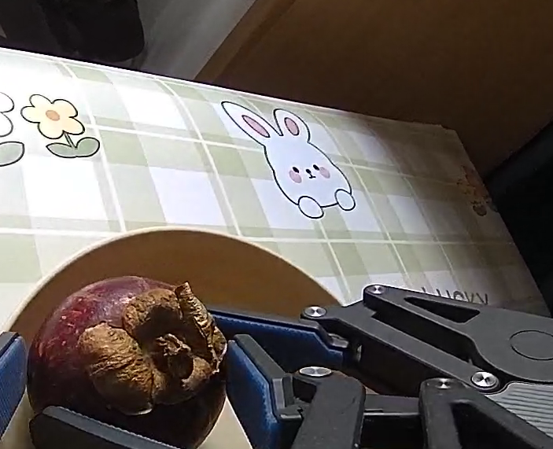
From the camera, how far is the point at x=478, y=444?
8.9 centimetres
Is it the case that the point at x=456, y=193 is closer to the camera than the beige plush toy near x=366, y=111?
There isn't a beige plush toy in this view.
Point to the mangosteen.
x=129, y=369
What's the distance to the tan plate near x=176, y=251 from the camera position?
22.2 centimetres
